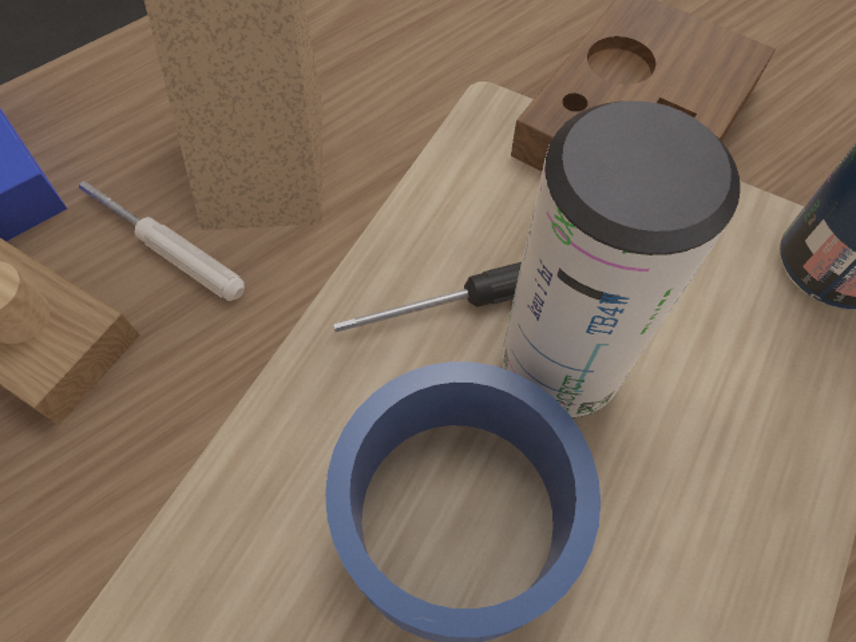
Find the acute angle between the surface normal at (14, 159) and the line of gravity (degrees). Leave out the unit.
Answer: 0
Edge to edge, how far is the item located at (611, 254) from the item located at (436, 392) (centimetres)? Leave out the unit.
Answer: 0.9
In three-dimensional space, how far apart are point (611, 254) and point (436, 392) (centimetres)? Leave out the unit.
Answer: 9.7
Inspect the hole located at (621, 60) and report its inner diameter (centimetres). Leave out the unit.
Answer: 3.5
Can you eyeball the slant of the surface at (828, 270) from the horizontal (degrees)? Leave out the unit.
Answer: 90
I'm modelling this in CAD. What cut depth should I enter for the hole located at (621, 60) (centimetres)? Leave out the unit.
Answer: 0.8
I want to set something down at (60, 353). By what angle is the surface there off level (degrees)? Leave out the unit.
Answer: 0
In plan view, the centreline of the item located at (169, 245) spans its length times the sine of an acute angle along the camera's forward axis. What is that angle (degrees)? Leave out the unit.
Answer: 36
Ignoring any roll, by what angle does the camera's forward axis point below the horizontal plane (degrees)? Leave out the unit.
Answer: 62
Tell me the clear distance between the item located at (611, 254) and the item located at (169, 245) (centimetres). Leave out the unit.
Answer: 12.1
